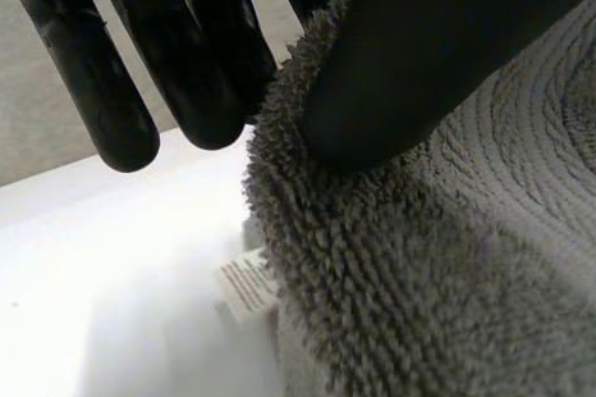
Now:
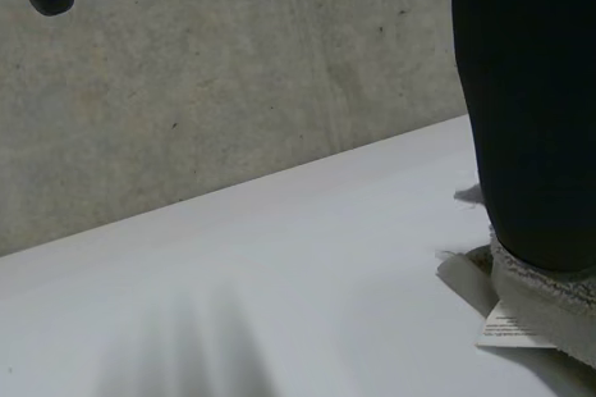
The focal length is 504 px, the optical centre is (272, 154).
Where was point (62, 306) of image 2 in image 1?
[66, 234]
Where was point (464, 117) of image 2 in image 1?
hidden
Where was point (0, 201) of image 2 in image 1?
out of view
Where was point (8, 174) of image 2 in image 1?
out of view
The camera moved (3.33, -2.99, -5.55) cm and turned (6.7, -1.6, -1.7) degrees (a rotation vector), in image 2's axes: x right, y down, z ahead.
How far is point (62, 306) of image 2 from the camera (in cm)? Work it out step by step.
In image 1: (66, 234)
Lens distortion: small
Without the rotation = (66, 234) rotated by (-6.7, 1.6, 1.7) degrees = (74, 288)
Parallax in y = 288 - 306 = -18 px
Pixels from centre = 288 - 154 = 134 px
Depth = (focal length * move down - pixels from centre * move ahead) / parallax = (504 * (-2.99) - 134 * (-5.55)) / (-18) = (-1506.96 - (-743.7)) / (-18) = -763.26 / (-18) = 42.4 cm
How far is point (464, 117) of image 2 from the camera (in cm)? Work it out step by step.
In image 1: hidden, so can't triangulate
Depth ~ 74.0 cm
